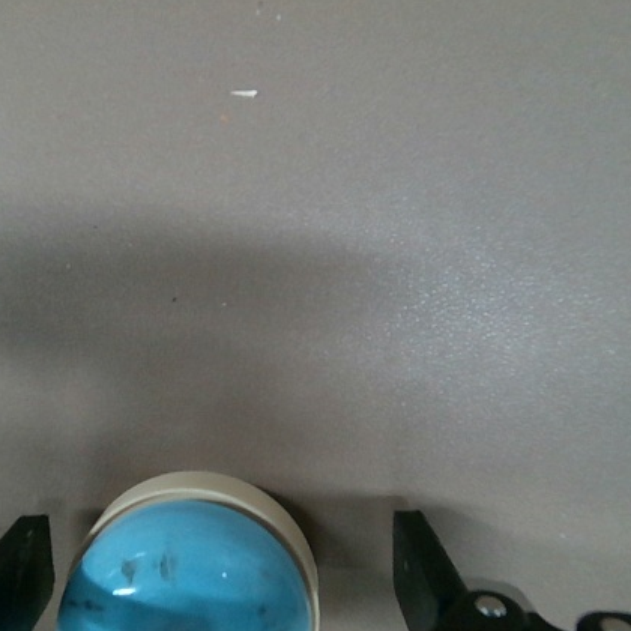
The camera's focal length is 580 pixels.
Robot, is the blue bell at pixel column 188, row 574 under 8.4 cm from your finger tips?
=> Yes
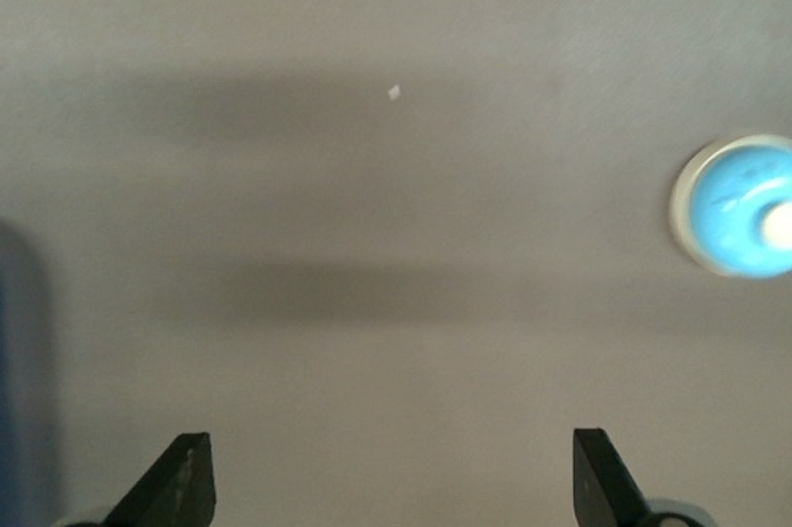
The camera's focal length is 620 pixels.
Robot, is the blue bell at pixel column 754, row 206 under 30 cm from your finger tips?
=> Yes
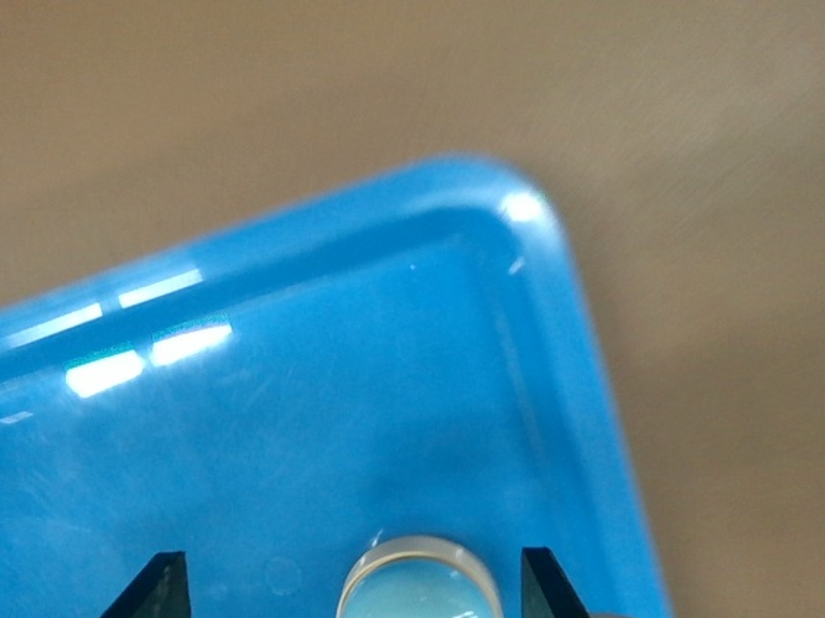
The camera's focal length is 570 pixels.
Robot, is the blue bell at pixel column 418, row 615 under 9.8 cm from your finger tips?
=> Yes
